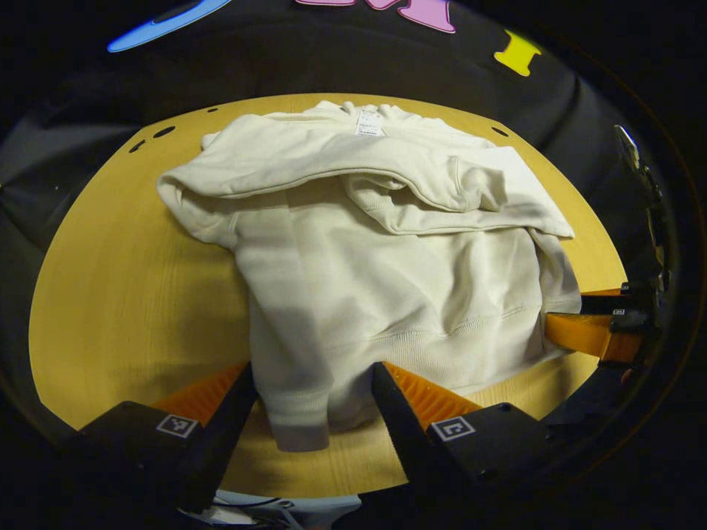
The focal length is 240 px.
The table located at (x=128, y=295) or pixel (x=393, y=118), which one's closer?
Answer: Out of pixel (x=393, y=118) and the table located at (x=128, y=295), closest to the camera is the table located at (x=128, y=295).
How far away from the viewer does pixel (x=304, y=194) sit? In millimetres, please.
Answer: The camera is separated from pixel (x=304, y=194) by 198 millimetres.
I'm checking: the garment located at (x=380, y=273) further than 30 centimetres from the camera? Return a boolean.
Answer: False
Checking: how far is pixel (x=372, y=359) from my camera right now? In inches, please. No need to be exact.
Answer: Pixel (x=372, y=359) sits 5 inches from the camera.
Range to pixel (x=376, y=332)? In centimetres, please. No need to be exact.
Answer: From the lens, pixel (x=376, y=332) is about 15 centimetres away.
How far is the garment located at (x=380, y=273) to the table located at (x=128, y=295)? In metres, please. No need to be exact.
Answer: The garment located at (x=380, y=273) and the table located at (x=128, y=295) are 0.22 metres apart.
